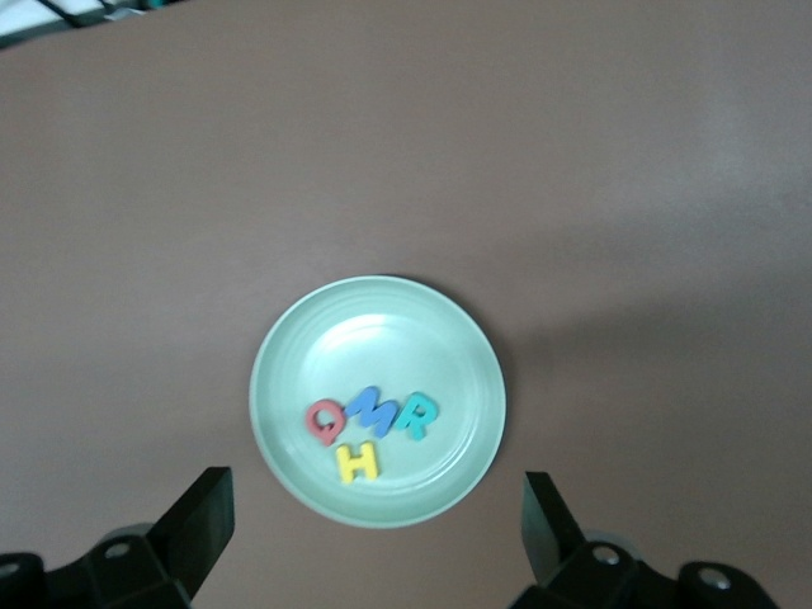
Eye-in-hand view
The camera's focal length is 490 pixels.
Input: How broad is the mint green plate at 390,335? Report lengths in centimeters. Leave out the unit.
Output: 19.9
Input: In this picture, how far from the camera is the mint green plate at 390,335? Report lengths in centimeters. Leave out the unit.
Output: 39.7
